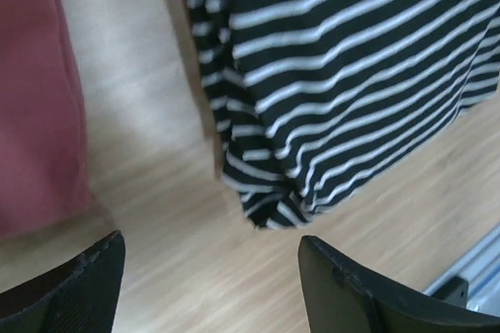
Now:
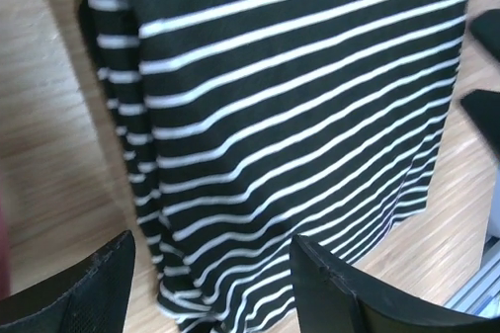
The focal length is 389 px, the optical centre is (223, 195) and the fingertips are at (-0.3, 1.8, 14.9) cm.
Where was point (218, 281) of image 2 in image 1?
[290, 136]
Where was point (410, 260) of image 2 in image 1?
[473, 162]
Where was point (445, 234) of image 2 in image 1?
out of view
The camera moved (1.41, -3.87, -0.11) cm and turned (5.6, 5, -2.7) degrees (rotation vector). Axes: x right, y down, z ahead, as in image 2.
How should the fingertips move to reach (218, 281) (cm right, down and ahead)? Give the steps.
Match in image 1: (290, 136)
Lens distortion: small
Corrected for the turn = (290, 136) rotated by (-5.6, -5, 2.7) degrees = (257, 177)
Shift in y = 177 - 281 = -104 px
Pixels from centre = 177 - 195 = -18 px
Depth = (focal length * move down - pixels from centre * move ahead) / shift = (389 * (-3.87) - (-18) * (-0.11)) / (-104) = (-1505.43 - 1.98) / (-104) = -1507.41 / (-104) = 14.5 cm
Right of the camera = (x - centre x) * depth / focal length = (218 - 223) * 14.5 / 389 = -0.2 cm
Down from the camera = (y - centre y) * depth / focal length = (281 - 195) * 14.5 / 389 = 3.2 cm
Offset = (right, down, depth) - fingertips = (-0.2, 3.2, 14.5) - (-0.3, 1.8, 14.9) = (0.1, 1.4, -0.4) cm
Between the fingers? yes
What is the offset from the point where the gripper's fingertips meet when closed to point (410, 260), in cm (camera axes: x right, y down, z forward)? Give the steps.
Match in image 1: (473, 162)
Lens distortion: small
Corrected for the turn = (473, 162) rotated by (-5.6, -5, 2.7) degrees = (427, 211)
Shift in y = 211 - 260 = -49 px
Pixels from centre = 211 - 195 = 16 px
Depth = (focal length * move down - pixels from centre * move ahead) / shift = (389 * (-3.87) - 16 * (-0.11)) / (-49) = (-1505.43 - (-1.76)) / (-49) = -1503.67 / (-49) = 30.7 cm
Right of the camera: about 15.0 cm
Down from the camera: about 5.1 cm
Offset = (right, down, depth) - fingertips = (15.0, 5.1, 30.7) - (-0.3, 1.8, 14.9) = (15.3, 3.3, 15.8) cm
Between the fingers? no
